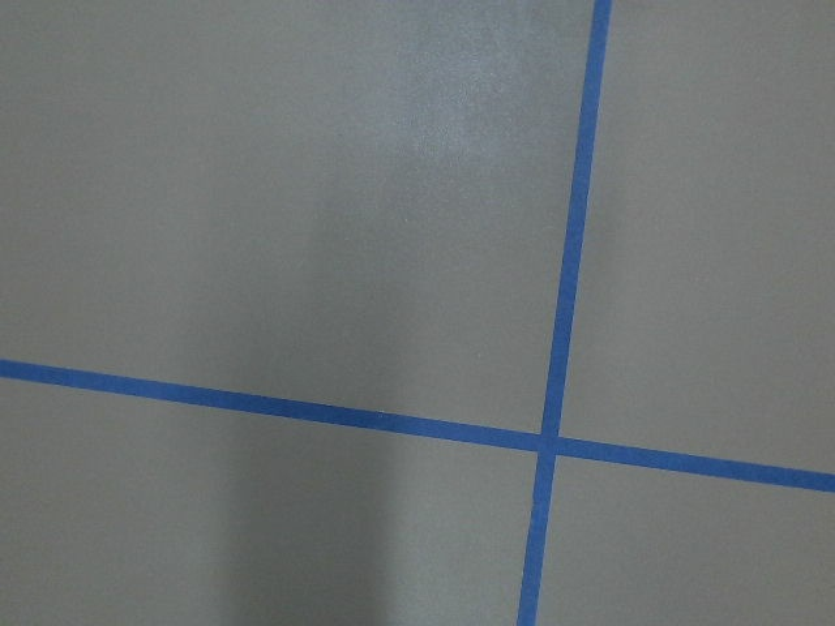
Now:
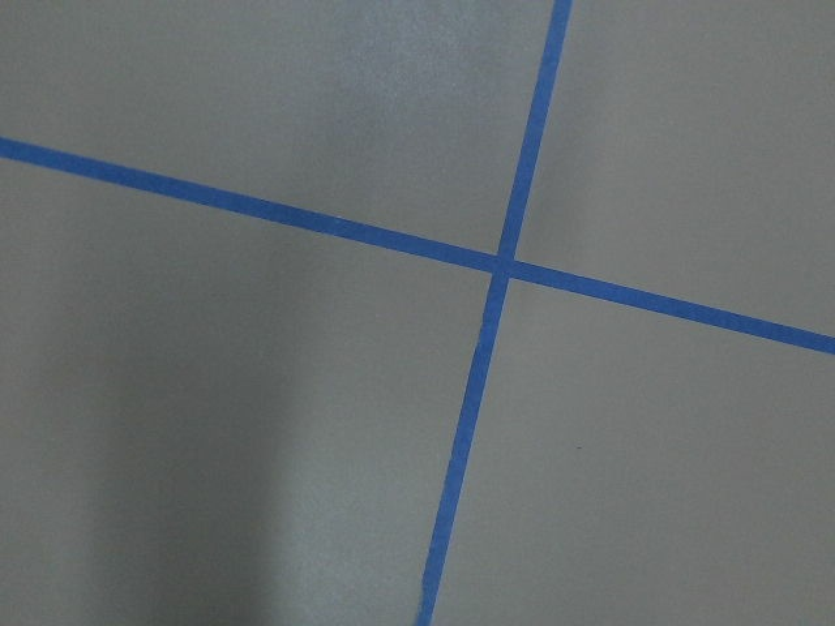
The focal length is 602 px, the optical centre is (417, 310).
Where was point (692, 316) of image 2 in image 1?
[749, 476]
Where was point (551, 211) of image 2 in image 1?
[590, 386]
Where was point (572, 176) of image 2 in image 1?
[607, 349]
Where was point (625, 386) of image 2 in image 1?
[686, 554]
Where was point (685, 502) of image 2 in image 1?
out of view
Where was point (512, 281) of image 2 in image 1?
[558, 458]
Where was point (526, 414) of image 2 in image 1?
[586, 590]
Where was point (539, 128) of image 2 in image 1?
[570, 306]
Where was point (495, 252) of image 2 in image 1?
[538, 431]
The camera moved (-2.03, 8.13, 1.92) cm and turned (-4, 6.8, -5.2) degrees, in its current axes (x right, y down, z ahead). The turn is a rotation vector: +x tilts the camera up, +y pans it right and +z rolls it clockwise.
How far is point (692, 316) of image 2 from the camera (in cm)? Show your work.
Same point in image 1: (749, 476)
Lens distortion: small
Corrected for the turn = (749, 476) rotated by (4, -6.8, 5.2) degrees = (643, 448)
Disparity in y = 448 - 316 = 132 px
Pixels from centre = 448 - 310 = 138 px
Depth = (focal length · move down - pixels from centre · move ahead) / disparity = (602 · 8.13 - 138 · 1.92) / 132 = (4894.26 - 264.96) / 132 = 4629.3 / 132 = 35.1 cm
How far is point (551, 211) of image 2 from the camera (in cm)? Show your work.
Same point in image 1: (590, 386)
Lens distortion: small
Corrected for the turn = (590, 386) rotated by (4, -6.8, 5.2) degrees = (509, 354)
Disparity in y = 354 - 211 = 143 px
Pixels from centre = 354 - 310 = 44 px
Depth = (focal length · move down - pixels from centre · move ahead) / disparity = (602 · 8.13 - 44 · 1.92) / 143 = (4894.26 - 84.48) / 143 = 4809.78 / 143 = 33.6 cm
